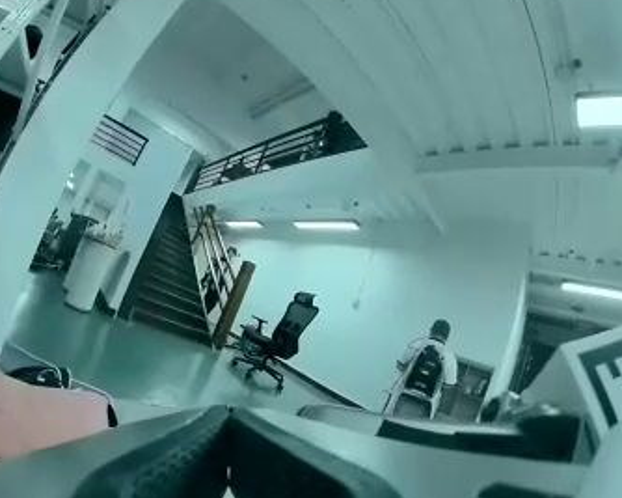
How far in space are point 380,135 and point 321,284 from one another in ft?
8.814

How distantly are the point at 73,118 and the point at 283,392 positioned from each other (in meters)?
3.269

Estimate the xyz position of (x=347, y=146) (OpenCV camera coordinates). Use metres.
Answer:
(0.543, -1.433, 3.990)

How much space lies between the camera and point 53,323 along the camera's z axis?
1.631 meters

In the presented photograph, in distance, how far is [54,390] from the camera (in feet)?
1.478

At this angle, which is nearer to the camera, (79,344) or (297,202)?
(79,344)

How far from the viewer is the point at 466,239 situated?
3.625 metres

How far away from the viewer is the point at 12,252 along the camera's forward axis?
0.686 meters

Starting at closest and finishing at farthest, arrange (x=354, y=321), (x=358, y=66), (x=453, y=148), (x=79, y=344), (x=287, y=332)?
(x=79, y=344)
(x=358, y=66)
(x=453, y=148)
(x=287, y=332)
(x=354, y=321)

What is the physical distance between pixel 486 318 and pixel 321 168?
2669 mm

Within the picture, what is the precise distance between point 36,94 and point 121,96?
652.9 cm

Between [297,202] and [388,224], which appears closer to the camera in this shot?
[388,224]

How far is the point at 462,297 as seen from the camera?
3.363 metres

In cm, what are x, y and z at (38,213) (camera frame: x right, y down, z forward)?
(-106.7, -16.9, 78.1)

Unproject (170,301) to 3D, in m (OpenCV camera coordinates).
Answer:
(-1.973, 0.746, 3.599)

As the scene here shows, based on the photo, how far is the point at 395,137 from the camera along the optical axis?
262.7 cm

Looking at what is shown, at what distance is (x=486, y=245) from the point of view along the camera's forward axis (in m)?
3.432

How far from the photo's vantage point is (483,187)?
296.8 centimetres

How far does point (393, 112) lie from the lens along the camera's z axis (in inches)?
97.68

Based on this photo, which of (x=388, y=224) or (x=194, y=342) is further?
(x=388, y=224)

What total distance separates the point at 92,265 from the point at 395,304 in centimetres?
370.8

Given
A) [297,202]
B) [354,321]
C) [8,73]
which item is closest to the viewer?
[8,73]

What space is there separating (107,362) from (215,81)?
6.971 metres
